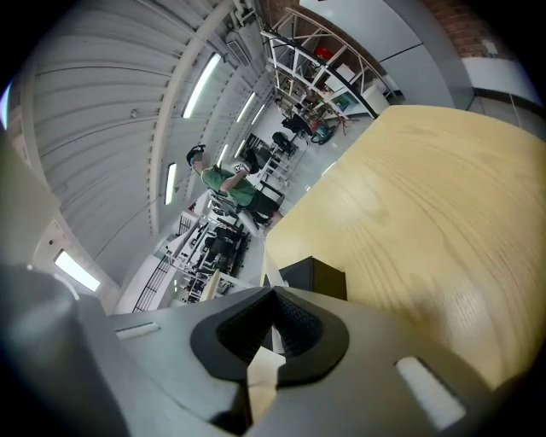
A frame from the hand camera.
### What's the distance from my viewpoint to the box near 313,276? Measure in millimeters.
132 millimeters

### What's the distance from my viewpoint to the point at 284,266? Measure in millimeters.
312 millimeters

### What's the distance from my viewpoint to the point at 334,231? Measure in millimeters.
225 millimeters

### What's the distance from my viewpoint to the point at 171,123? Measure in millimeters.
1563 millimeters

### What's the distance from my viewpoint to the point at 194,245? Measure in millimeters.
3519 millimeters

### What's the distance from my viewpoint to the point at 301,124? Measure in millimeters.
3198 millimeters

